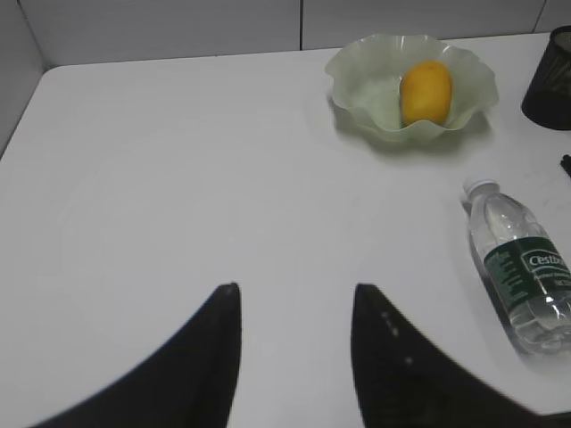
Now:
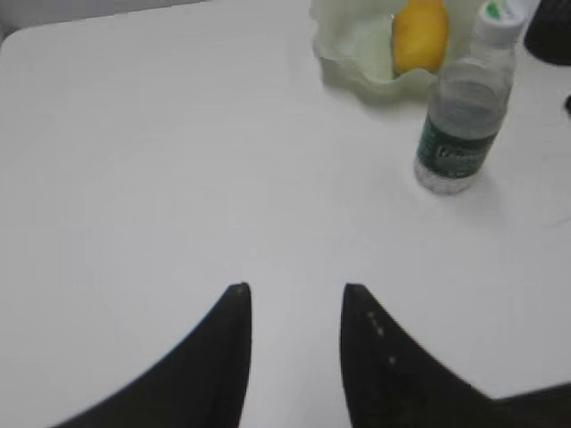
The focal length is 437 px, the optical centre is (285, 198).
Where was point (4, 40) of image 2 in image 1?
[42, 75]
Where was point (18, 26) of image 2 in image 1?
[57, 63]
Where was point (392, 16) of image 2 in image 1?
[400, 78]
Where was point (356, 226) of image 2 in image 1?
[363, 257]
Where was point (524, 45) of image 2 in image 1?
[521, 110]
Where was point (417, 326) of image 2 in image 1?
hidden
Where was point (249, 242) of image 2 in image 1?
[260, 266]
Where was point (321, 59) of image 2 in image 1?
[334, 108]
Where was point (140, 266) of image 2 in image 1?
[153, 281]
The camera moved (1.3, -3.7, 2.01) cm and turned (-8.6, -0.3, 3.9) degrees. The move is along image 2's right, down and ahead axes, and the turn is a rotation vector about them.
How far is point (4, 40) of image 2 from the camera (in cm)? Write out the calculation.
In image 1: (42, 75)
Lens distortion: small
Corrected for the turn = (42, 75) rotated by (8.6, 0.3, -3.9) degrees = (22, 19)
Disparity in y = 19 - 40 = -21 px
Pixels from centre = 19 - 198 = -179 px
Depth = (focal length * move down - pixels from centre * move ahead) / disparity = (437 * (-3.7) - (-179) * 2.01) / (-21) = (-1616.9 - (-359.79)) / (-21) = -1257.11 / (-21) = 59.9 cm
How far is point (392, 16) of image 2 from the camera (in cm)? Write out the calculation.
In image 1: (400, 78)
Lens distortion: small
Corrected for the turn = (400, 78) rotated by (8.6, 0.3, -3.9) degrees = (398, -5)
Disparity in y = -5 - 16 = -21 px
Pixels from centre = -5 - 198 = -203 px
Depth = (focal length * move down - pixels from centre * move ahead) / disparity = (437 * (-3.7) - (-203) * 2.01) / (-21) = (-1616.9 - (-408.03)) / (-21) = -1208.87 / (-21) = 57.6 cm
